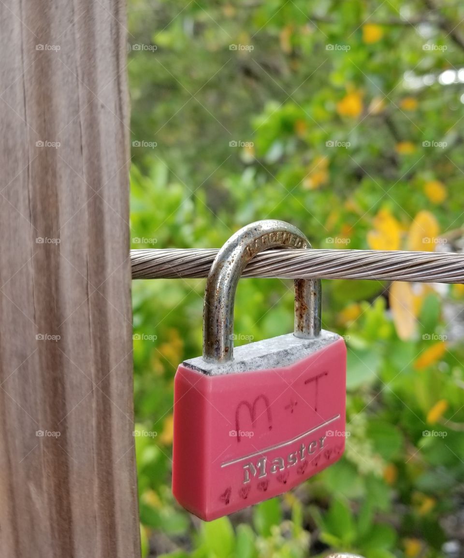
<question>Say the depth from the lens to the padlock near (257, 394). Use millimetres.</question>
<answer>Depth: 175 mm.</answer>
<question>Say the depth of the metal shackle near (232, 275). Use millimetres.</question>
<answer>Depth: 172 mm.</answer>
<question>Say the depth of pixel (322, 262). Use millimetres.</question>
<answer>Depth: 171 mm.</answer>
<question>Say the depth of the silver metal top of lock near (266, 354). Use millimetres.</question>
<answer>Depth: 178 mm.</answer>
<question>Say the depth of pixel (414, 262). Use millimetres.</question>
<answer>Depth: 171 mm.</answer>
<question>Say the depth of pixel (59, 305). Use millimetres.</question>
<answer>Depth: 156 mm.</answer>
